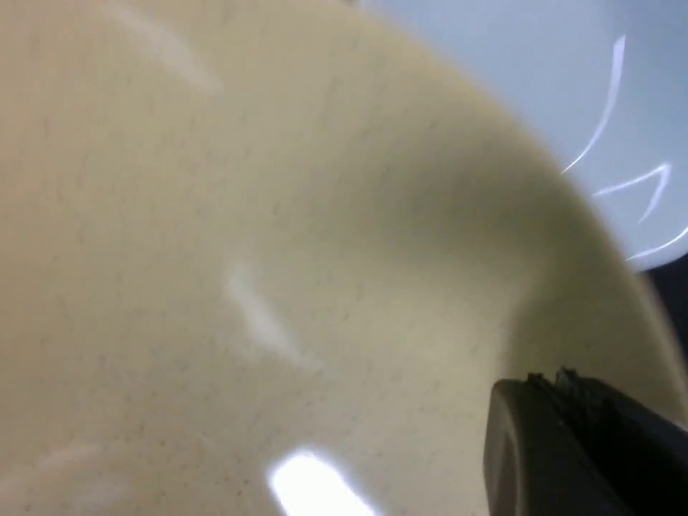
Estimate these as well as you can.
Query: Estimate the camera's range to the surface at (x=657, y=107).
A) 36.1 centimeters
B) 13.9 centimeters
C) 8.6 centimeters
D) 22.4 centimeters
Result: D
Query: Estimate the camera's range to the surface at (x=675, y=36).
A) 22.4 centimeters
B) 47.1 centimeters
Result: A
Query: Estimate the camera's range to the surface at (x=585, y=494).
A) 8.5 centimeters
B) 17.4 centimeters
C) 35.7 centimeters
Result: A
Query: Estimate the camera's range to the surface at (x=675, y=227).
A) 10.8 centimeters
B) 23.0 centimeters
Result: B
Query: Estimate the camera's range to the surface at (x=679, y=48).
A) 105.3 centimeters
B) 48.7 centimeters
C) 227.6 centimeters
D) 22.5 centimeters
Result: D
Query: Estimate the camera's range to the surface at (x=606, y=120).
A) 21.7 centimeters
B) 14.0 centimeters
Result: A
